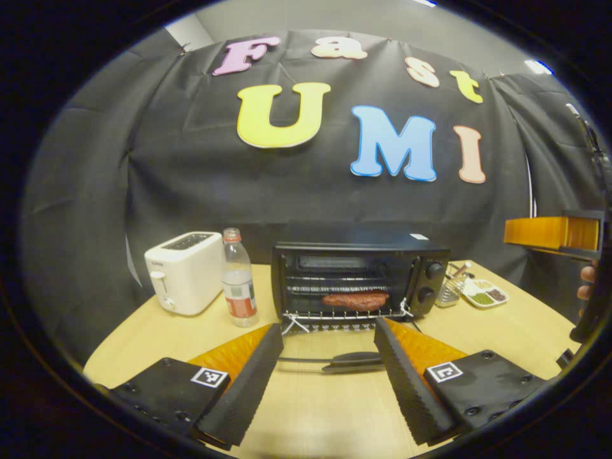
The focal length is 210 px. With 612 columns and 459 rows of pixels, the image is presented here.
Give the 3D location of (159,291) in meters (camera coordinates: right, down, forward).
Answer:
(-0.354, 0.163, 0.372)

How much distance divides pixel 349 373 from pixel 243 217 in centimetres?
63.1

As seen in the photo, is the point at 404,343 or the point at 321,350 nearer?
the point at 404,343

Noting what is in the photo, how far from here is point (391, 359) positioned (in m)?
0.087

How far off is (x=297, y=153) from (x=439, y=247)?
551mm

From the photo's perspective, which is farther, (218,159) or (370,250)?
(218,159)

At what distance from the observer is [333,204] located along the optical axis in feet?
2.310

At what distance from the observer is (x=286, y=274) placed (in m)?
0.388

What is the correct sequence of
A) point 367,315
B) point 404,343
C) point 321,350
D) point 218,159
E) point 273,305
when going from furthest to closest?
point 218,159 > point 273,305 > point 367,315 > point 321,350 > point 404,343

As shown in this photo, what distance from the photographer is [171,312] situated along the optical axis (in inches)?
15.82

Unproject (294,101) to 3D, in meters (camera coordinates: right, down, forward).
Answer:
(-0.055, -0.545, 0.621)

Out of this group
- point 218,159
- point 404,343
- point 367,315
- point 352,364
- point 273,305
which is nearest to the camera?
point 404,343

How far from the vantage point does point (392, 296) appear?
42.2cm

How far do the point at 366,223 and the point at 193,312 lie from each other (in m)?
0.637

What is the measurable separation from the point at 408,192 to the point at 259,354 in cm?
76.4

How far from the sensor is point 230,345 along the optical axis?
10.1 cm

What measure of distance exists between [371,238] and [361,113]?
0.559 meters

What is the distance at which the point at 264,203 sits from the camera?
70.1 cm

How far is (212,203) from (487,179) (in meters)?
1.218

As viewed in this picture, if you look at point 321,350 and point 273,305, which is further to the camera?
point 273,305

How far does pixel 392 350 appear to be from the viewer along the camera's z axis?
0.090m

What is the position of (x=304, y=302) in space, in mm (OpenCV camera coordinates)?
(-6, 182, 423)

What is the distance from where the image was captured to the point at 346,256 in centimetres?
35.3
